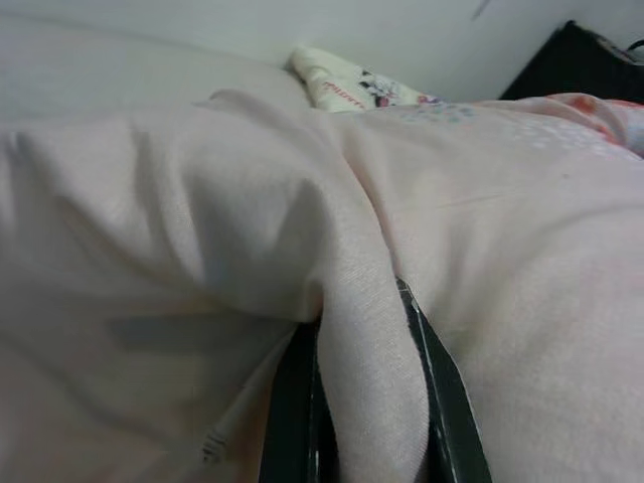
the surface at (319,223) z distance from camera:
0.076 meters
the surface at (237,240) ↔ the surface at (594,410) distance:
0.075 meters
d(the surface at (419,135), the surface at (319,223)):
0.086 meters
